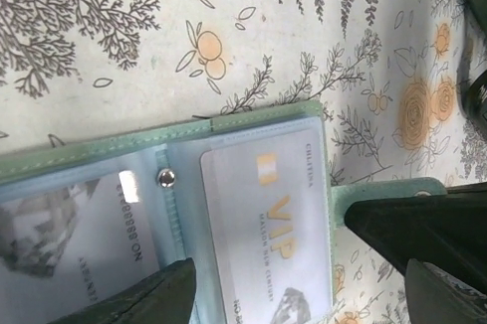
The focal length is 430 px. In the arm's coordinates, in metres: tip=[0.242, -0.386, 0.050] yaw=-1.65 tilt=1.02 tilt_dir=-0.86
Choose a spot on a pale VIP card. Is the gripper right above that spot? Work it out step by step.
Pale VIP card: at (264, 174)
Going straight down, the gripper lands at: (252, 256)
Offset right in the picture ≈ 0.006 m
Offset up in the picture ≈ 0.032 m
Picture right, in the arm's axes = (cos(yaw), sin(yaw)) = (cos(-1.65), sin(-1.65)) = (-0.079, -0.997)
Picture up, in the arm's axes = (-sin(yaw), cos(yaw)) = (0.997, -0.079)
Move = offset right × picture right + offset up × picture up = 0.006 × (-0.079, -0.997) + 0.032 × (0.997, -0.079) = (0.031, -0.009) m
Target = tip + move = (0.242, -0.386) + (0.031, -0.009) = (0.273, -0.395) m
Distance to move = √(0.031² + (-0.009)²) = 0.032 m
Lined up (within 0.02 m)? 0.032 ≥ 0.02, so no
